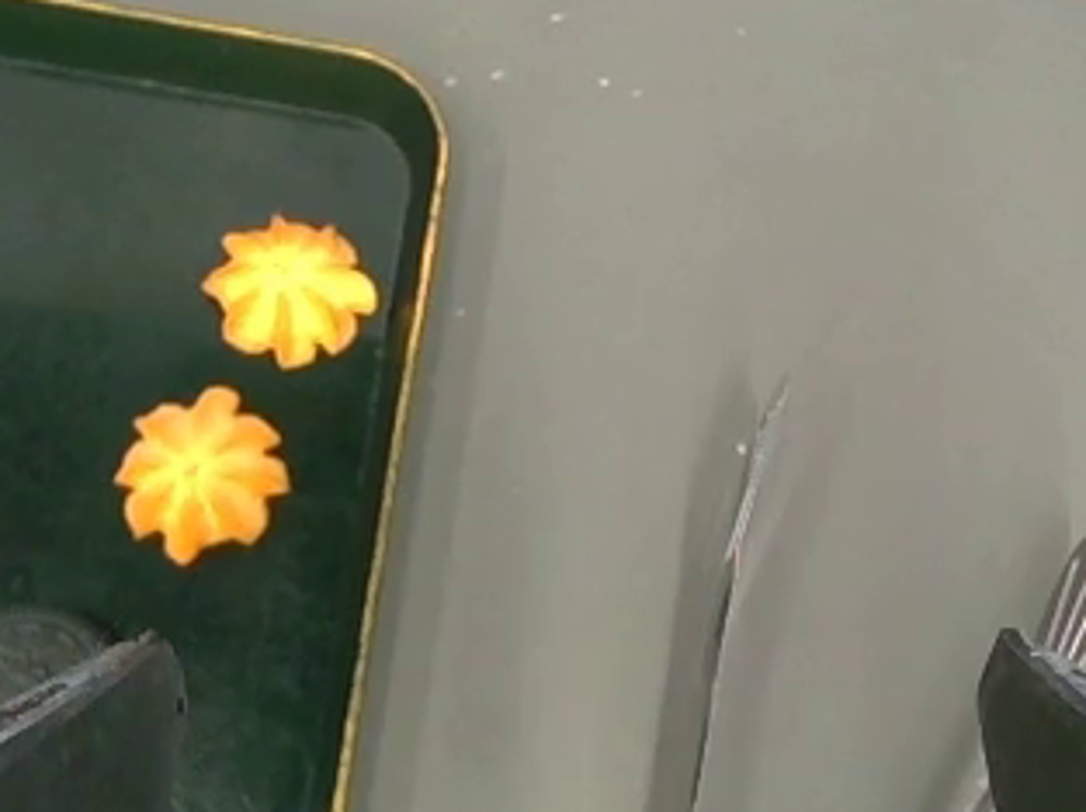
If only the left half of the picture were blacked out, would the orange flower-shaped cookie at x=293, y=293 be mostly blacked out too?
yes

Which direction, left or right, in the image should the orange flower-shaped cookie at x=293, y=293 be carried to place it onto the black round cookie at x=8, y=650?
left

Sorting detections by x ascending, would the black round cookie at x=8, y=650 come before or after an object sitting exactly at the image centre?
before

